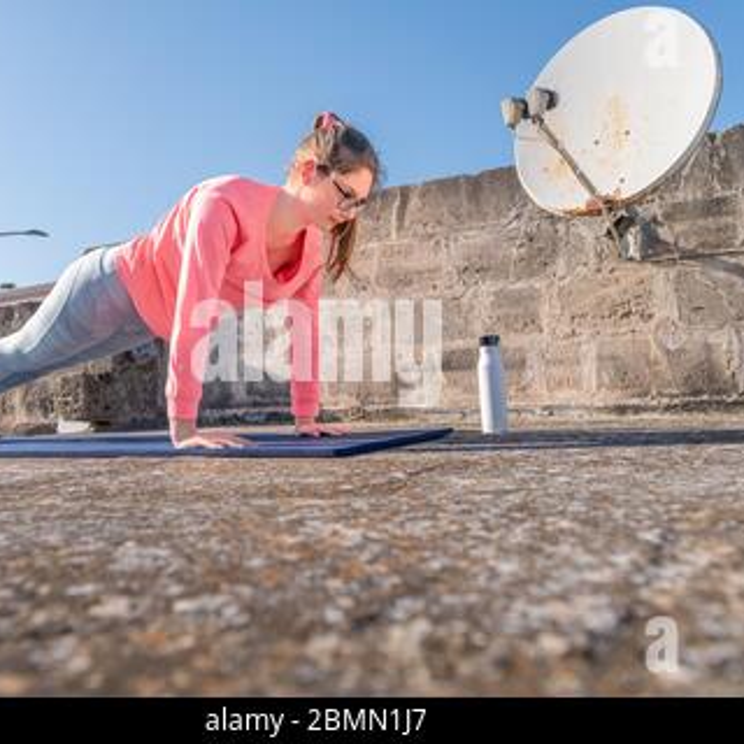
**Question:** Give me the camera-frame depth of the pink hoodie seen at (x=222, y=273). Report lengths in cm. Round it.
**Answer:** Approximately 187 cm.

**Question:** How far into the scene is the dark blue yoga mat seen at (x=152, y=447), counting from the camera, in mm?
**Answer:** It's roughly 1926 mm from the lens.

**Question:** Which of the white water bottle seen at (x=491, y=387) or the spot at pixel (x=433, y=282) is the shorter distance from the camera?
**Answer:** The closer one is the white water bottle seen at (x=491, y=387).

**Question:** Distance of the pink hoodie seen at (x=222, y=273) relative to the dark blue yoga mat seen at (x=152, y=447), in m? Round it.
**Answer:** roughly 0.43 m

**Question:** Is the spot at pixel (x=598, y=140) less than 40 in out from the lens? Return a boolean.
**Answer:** False

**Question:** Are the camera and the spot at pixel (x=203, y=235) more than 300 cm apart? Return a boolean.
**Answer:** False

